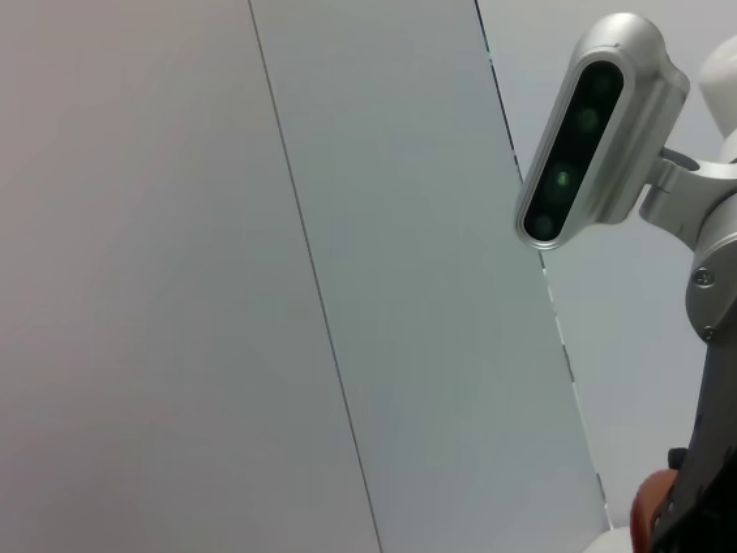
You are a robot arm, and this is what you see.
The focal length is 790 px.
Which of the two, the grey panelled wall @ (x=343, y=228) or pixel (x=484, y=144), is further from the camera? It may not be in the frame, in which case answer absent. pixel (x=484, y=144)
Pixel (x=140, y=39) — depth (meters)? 0.499 m
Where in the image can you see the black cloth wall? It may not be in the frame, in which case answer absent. absent
